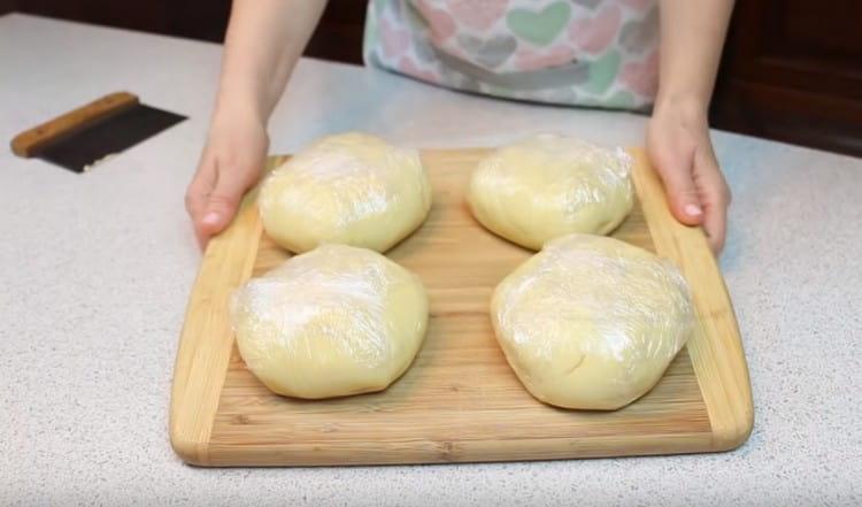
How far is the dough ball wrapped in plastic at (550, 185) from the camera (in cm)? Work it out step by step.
Endpoints: (467, 205), (632, 166)
Actual size ≈ 17.7 cm
Apparent size = √((632 - 467)² + (205 - 166)²) = 170 px
Focal length ≈ 830 px
Distance from the camera = focal length × actual size / apparent size = 830 × 17.7 / 170 = 86.4 cm
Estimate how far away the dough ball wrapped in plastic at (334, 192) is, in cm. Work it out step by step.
Endpoints: (258, 195), (431, 195)
Actual size ≈ 18.1 cm
Apparent size = 431 - 258 = 173 px
Distance from the camera = focal length × actual size / apparent size = 830 × 18.1 / 173 = 86.8 cm
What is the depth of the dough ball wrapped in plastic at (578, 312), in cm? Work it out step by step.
Endpoints: (490, 317), (693, 317)
Actual size ≈ 17.1 cm
Apparent size = 693 - 490 = 203 px
Distance from the camera = focal length × actual size / apparent size = 830 × 17.1 / 203 = 69.9 cm
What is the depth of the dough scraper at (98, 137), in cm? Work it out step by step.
Endpoints: (10, 145), (186, 117)
Actual size ≈ 25.9 cm
Apparent size = √((186 - 10)² + (145 - 117)²) = 178 px
Distance from the camera = focal length × actual size / apparent size = 830 × 25.9 / 178 = 120.8 cm
